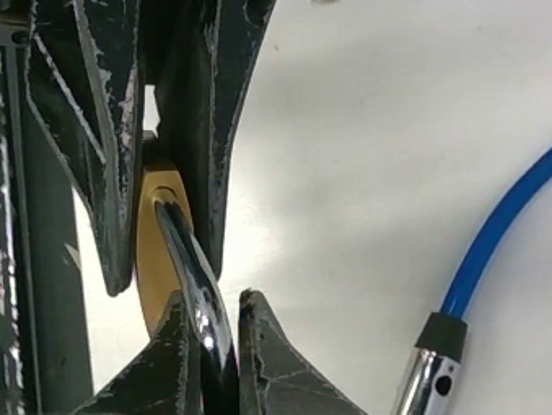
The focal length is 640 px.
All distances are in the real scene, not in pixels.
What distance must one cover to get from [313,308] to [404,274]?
5.3cm

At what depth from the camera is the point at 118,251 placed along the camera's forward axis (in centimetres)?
16.6

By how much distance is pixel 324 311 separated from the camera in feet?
1.162

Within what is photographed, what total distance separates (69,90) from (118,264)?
51mm

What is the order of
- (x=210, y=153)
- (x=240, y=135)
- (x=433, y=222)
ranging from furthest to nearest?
1. (x=240, y=135)
2. (x=433, y=222)
3. (x=210, y=153)

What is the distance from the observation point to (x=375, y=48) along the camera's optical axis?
39.3 cm

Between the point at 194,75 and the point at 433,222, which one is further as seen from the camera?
the point at 433,222

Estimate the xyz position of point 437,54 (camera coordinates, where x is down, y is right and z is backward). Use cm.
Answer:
(-9.0, 9.4, -38.4)

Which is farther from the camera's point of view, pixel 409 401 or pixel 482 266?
pixel 482 266

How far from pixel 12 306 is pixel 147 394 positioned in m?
0.339

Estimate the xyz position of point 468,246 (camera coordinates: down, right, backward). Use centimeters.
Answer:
(2.1, 10.3, -35.0)

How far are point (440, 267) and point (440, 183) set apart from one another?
4.8 centimetres

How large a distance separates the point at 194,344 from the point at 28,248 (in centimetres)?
34.1

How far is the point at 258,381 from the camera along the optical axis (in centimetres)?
9.0

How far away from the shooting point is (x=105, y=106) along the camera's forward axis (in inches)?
6.09

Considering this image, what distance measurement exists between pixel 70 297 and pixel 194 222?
0.845 feet

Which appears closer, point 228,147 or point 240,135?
point 228,147

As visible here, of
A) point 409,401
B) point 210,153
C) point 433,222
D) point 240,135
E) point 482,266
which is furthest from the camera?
point 240,135

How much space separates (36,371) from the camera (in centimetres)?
38.8

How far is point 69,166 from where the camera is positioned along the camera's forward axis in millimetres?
188

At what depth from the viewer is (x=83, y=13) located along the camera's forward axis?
0.481 ft

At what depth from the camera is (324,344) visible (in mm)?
349

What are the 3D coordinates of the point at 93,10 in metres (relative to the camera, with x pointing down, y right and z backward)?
(-0.046, -0.043, -0.147)
